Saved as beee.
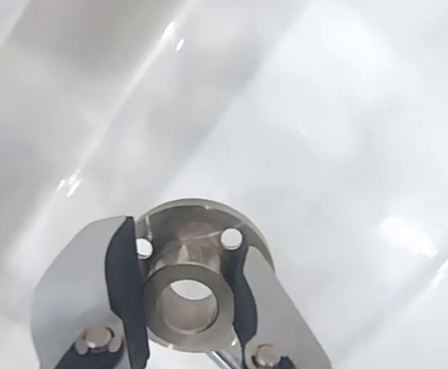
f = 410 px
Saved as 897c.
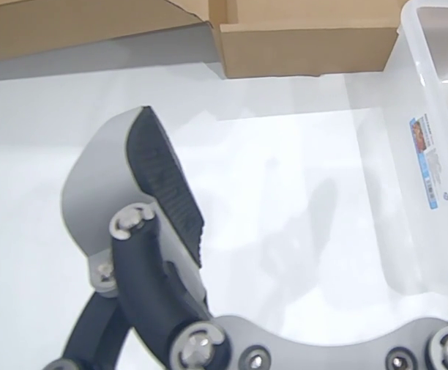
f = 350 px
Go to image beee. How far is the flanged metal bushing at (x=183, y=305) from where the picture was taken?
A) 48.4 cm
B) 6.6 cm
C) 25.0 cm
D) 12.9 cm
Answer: D)
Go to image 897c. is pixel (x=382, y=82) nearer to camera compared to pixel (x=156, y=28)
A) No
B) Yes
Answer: A)
